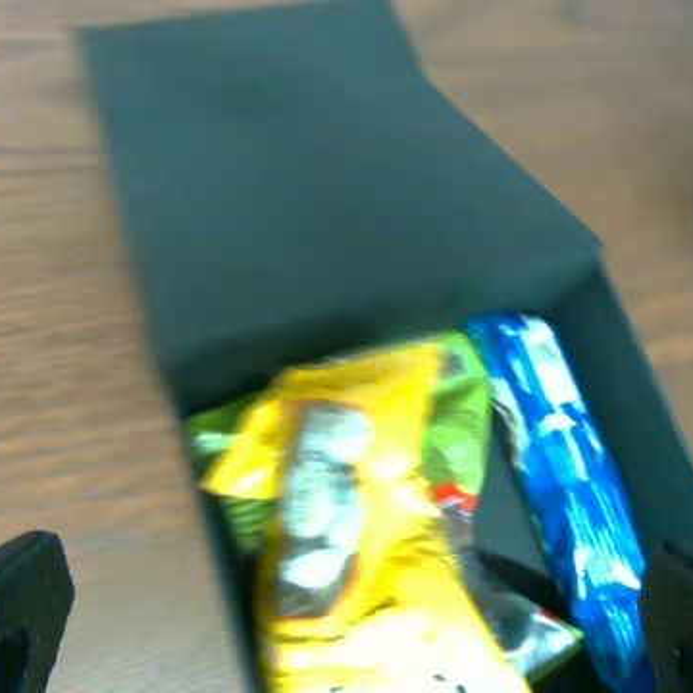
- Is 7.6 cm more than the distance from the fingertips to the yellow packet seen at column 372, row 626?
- nope
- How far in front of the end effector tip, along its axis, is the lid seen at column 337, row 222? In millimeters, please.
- Looking down the gripper's axis, the fingertips are behind the lid seen at column 337, row 222 by 210 mm.
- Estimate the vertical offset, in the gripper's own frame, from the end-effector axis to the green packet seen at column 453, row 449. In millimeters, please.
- In the tool frame, the vertical correction needed to align with the green packet seen at column 453, row 449 is 94 mm down.
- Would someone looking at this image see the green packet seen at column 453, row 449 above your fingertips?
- Yep.
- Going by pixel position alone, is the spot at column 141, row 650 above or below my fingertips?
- The spot at column 141, row 650 appears below the fingertips in the photo.
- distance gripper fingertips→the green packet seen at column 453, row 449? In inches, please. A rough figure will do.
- The green packet seen at column 453, row 449 is located 8 in from the end effector's fingertips.
